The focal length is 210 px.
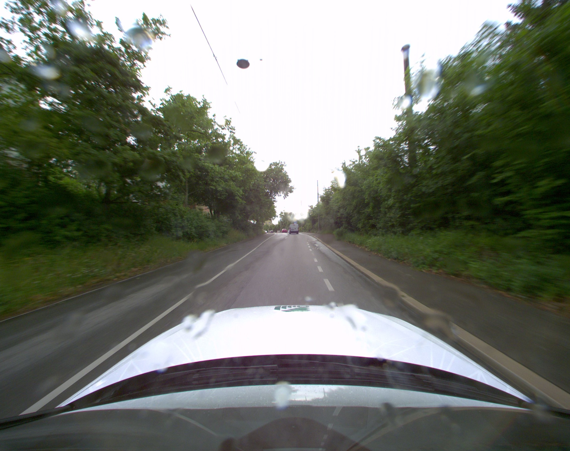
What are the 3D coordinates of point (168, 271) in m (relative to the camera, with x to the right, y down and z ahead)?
(-4.87, 1.89, 8.65)

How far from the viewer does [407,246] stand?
733 centimetres

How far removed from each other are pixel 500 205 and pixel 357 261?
4387 mm

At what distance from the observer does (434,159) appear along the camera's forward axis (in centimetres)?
642

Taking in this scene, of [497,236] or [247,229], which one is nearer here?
[497,236]

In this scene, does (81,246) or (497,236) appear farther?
(81,246)

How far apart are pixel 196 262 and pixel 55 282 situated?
5673 mm

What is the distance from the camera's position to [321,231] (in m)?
35.8

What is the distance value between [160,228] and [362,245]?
12.7m

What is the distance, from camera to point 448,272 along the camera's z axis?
215 inches

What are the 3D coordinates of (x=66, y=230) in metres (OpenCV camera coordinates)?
(-7.74, 0.20, 7.44)

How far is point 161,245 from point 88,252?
3.55 meters

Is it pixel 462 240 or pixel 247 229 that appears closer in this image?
pixel 462 240

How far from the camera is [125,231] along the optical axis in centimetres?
999

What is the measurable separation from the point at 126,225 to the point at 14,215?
13.4ft

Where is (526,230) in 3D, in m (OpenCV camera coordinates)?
(4.88, 0.13, 4.38)

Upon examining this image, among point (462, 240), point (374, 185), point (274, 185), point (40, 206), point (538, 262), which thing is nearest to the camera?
point (538, 262)

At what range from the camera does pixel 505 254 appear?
4.38 m

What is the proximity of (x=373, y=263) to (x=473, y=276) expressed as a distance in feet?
9.80

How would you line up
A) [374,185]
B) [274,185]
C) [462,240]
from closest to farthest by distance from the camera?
[462,240]
[374,185]
[274,185]

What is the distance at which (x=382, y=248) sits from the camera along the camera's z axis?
9462 millimetres

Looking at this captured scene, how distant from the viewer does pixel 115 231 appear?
31.1ft

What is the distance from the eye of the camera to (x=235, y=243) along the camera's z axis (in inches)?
899
